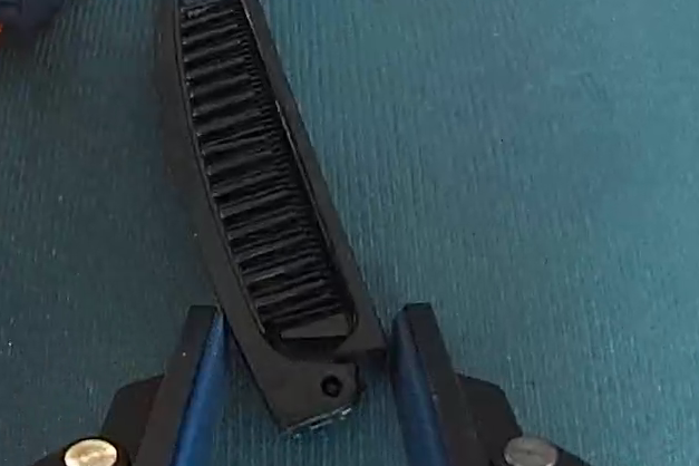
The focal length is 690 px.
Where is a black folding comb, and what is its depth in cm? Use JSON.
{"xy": [259, 171], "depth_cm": 14.2}
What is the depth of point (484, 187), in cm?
14.5
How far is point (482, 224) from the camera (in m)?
0.14
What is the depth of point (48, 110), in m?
0.16
